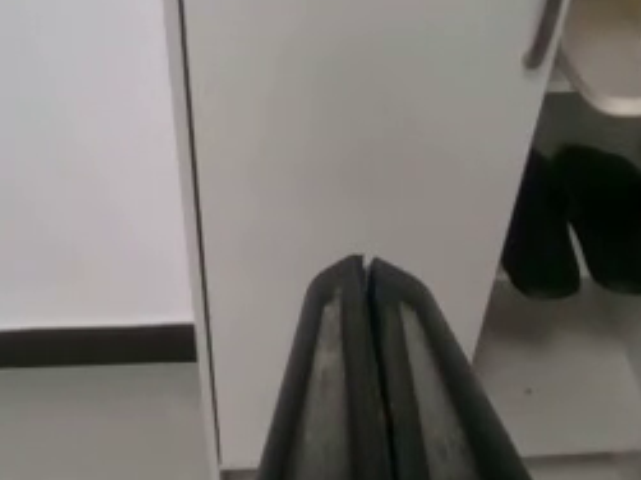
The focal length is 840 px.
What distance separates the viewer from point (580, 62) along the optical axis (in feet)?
2.152

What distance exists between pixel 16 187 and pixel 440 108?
20.75 inches

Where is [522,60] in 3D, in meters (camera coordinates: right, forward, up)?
(0.127, 0.549, 0.113)

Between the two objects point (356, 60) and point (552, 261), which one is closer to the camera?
point (356, 60)

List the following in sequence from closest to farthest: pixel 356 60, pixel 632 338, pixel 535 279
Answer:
pixel 356 60
pixel 535 279
pixel 632 338

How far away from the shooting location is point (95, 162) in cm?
89.3

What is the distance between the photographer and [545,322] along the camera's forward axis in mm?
1015

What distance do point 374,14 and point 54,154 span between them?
18.99 inches

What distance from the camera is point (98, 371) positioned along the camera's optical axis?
1.084 meters

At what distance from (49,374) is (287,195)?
0.618 m

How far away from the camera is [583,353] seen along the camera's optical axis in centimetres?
98.5

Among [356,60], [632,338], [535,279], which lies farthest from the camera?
[632,338]

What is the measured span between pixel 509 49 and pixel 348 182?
13.7cm

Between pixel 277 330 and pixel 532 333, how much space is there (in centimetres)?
42.8

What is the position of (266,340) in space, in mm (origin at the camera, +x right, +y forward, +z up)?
(-45, 700, -85)

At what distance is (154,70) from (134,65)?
20 mm

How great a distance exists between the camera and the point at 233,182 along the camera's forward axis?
0.581 m

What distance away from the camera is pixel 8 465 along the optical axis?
98.0cm

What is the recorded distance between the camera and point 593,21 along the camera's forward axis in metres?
0.678

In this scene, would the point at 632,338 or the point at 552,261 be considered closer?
the point at 552,261

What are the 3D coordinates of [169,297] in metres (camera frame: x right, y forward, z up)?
(-0.185, 1.031, -0.071)

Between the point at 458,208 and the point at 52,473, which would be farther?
the point at 52,473

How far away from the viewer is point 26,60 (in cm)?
81.1
